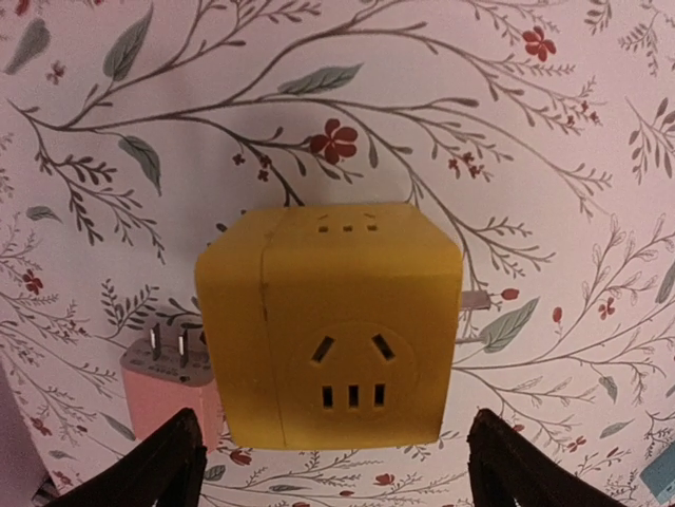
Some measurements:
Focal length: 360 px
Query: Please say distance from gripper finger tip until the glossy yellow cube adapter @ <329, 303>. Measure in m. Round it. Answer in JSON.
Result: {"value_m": 0.04}
